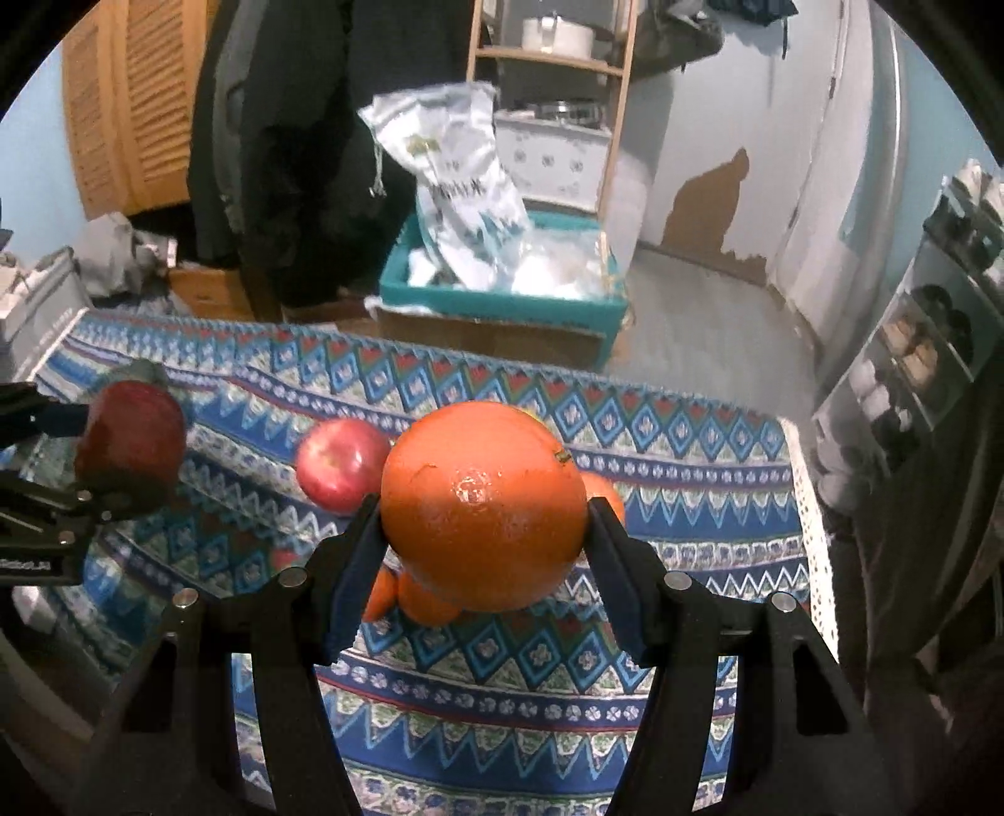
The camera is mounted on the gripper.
The large orange near (x=482, y=497): how wide? (in centimeters) Roughly is fine. Reply in plain English. -> The large orange near (x=482, y=497) is roughly 6 cm across.
What's the distance from my viewpoint to the large orange near (x=482, y=497)? (in centimeters) Roughly is fine. Reply in plain English. -> The distance between the camera and the large orange near (x=482, y=497) comes out to 10 cm.
What's the distance to the red apple near (x=339, y=460) from the camera position? (in centimeters) Roughly is fine. Reply in plain English. -> Along the camera's viewing axis, the red apple near (x=339, y=460) is 25 cm out.
